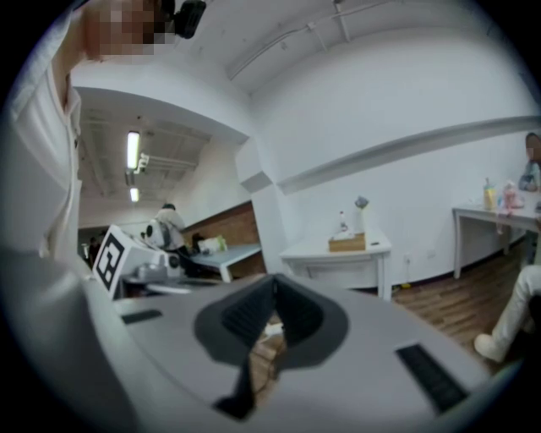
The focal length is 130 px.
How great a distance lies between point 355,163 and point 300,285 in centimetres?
142.0

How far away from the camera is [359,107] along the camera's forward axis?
0.87m

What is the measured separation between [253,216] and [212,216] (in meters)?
1.06

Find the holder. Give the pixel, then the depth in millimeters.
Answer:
(347,242), 697 millimeters

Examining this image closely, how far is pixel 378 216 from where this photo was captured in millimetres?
1035

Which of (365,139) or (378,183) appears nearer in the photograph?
(365,139)

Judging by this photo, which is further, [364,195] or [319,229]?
[319,229]

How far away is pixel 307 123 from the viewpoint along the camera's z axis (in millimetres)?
1193

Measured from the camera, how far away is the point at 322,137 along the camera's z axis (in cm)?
112.5

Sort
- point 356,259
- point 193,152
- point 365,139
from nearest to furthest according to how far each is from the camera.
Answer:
point 356,259, point 365,139, point 193,152

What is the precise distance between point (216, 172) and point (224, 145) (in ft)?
1.79

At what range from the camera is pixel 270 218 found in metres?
1.53

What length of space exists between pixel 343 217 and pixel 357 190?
32.6 cm

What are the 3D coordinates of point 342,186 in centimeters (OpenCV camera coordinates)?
(71.6, -29.4, 120.8)

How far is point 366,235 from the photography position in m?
0.90

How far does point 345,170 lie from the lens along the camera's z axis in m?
1.18

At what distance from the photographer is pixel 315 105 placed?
43.58 inches

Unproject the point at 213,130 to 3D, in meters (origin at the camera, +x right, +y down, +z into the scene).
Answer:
(-0.660, -0.929, 1.180)
